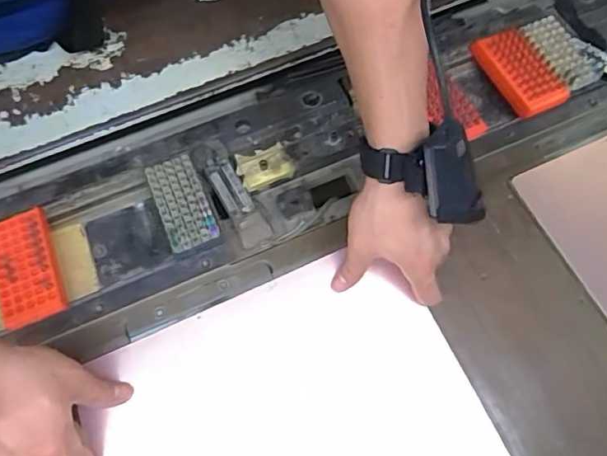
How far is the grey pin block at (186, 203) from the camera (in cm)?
54.8
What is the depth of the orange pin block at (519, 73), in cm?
61.1
